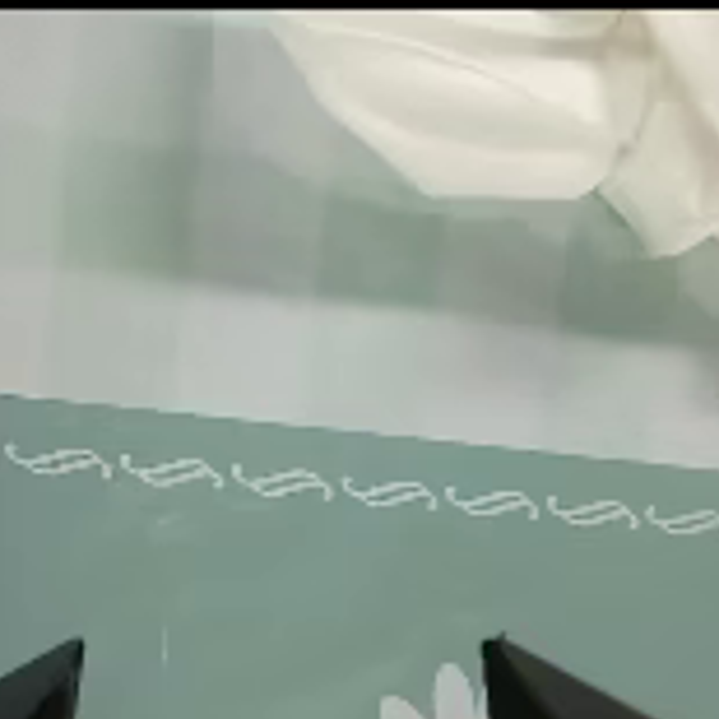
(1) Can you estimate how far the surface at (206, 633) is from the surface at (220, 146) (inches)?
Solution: I get 6.3 inches.
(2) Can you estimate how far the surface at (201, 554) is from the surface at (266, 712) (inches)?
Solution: I get 2.4 inches.
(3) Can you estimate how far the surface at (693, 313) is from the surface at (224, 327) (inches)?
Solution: I get 6.5 inches.
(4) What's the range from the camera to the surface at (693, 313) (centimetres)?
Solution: About 38.8 centimetres.
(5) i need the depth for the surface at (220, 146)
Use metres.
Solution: About 0.345 metres from the camera.
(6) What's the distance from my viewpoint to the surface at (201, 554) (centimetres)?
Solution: Approximately 35.0 centimetres.
